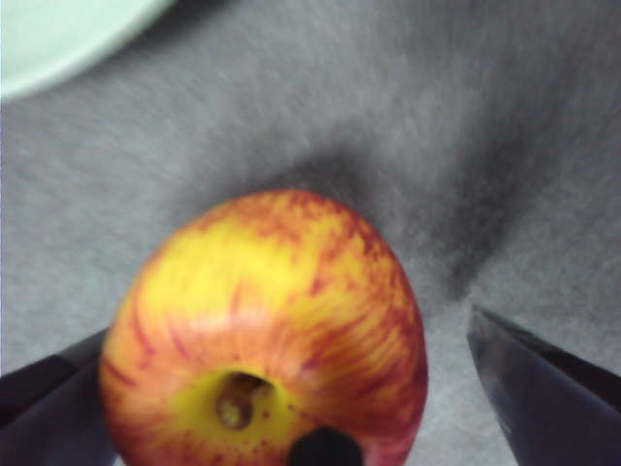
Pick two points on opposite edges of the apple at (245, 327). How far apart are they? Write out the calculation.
Real size ≈ 6.1 cm
Edges: (111, 327), (422, 327)
Apparent size = 422 - 111 = 311 px
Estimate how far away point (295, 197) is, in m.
0.089
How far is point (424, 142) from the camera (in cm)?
12.9
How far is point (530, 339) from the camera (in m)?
0.109
